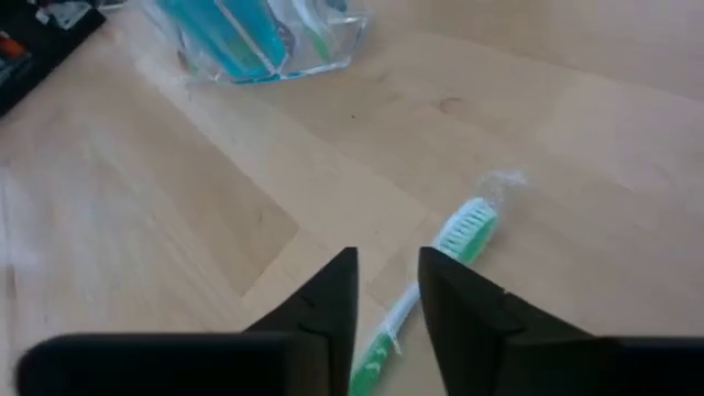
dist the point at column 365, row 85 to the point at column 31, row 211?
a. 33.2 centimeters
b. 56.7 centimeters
a.
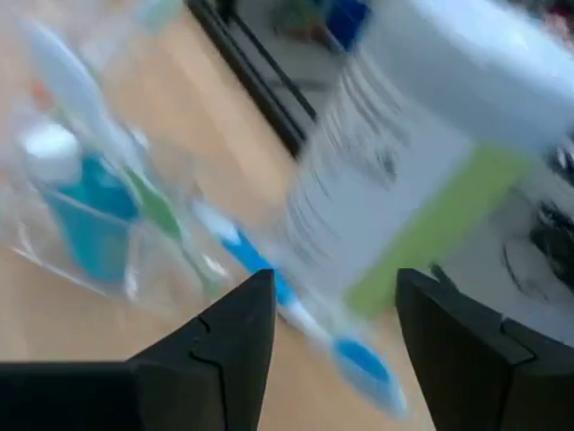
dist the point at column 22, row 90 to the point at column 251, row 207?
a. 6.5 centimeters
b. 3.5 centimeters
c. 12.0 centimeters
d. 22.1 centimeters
d.
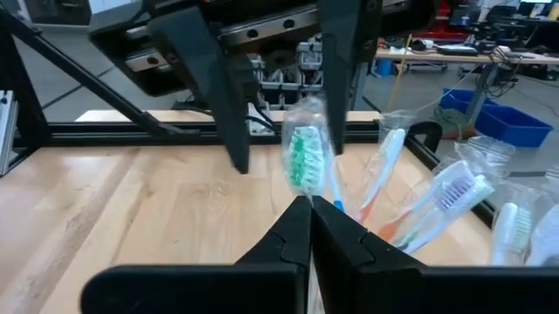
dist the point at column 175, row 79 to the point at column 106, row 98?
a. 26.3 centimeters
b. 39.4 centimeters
b.
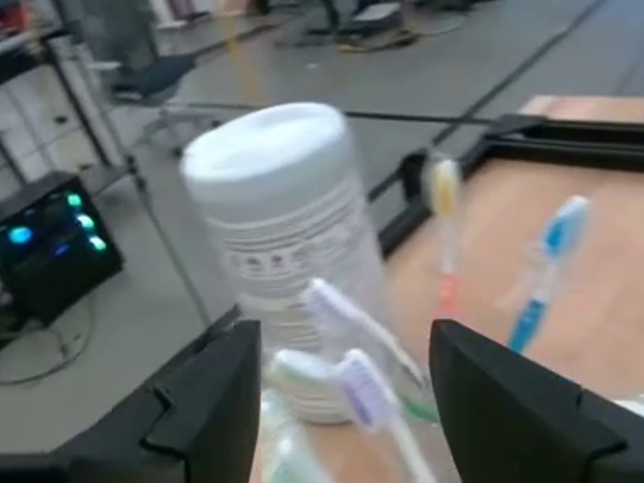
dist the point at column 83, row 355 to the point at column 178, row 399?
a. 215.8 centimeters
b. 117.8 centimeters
a.
